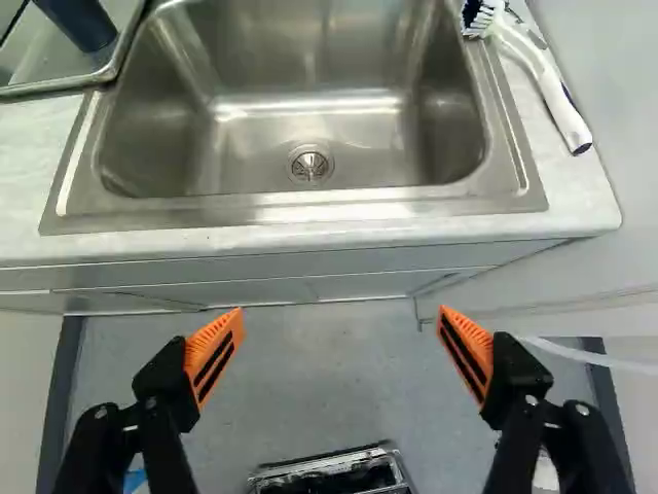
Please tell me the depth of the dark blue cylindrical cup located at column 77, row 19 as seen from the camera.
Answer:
32.7 cm
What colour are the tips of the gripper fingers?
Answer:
The tips of the gripper fingers are orange.
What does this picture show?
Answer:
A robot's two gripper fingers reach toward a counter with a stainless steel sink, with a brush lying to the right of the basin.
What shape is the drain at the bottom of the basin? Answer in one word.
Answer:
Round
